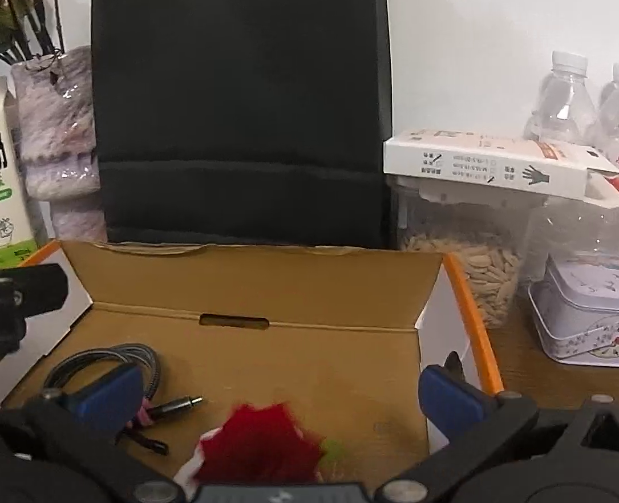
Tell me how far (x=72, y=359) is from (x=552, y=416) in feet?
0.980

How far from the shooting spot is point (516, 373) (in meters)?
0.271

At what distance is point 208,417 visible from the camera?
0.794ft

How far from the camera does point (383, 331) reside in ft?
1.048

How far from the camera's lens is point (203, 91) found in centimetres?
29.8

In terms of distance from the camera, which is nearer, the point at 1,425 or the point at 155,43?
the point at 1,425

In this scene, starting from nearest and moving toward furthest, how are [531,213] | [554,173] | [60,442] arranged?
[60,442], [554,173], [531,213]

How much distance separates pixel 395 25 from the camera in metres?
0.339

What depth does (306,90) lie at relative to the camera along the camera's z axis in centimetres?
27.3

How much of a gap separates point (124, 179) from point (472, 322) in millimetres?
301

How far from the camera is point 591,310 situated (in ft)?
0.828

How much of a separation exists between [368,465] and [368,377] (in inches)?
2.90

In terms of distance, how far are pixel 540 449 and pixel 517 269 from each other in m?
0.247

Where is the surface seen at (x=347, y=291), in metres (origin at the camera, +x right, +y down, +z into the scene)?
(0.028, 0.029, 0.309)

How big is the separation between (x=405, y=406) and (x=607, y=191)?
193mm

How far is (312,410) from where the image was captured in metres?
0.251

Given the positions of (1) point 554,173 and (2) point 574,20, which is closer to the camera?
(1) point 554,173

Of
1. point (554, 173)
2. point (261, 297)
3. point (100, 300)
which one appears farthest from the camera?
point (100, 300)

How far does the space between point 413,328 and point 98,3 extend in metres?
0.378

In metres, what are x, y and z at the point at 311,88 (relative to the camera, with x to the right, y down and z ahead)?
(0.002, -0.109, 0.271)

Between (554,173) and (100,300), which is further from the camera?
(100,300)

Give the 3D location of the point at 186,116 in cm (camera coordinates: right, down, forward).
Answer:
(-9.5, -10.7, 31.0)

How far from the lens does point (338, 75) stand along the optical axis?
261 mm
